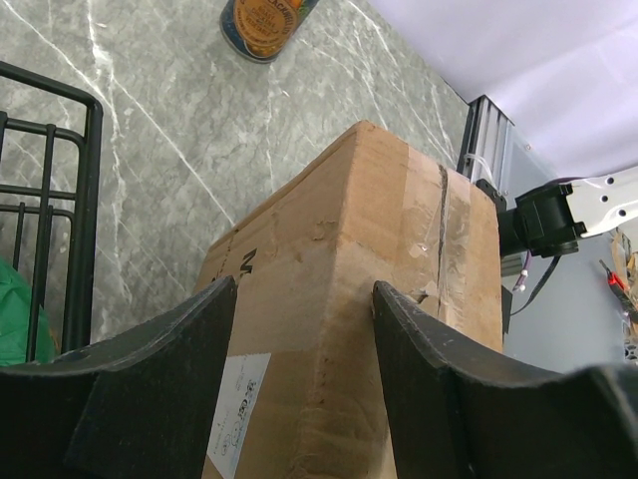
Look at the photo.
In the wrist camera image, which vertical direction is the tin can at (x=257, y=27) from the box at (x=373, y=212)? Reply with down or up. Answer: up
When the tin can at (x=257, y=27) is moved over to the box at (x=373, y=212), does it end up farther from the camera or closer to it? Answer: closer
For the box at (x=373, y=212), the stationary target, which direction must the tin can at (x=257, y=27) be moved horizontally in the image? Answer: right
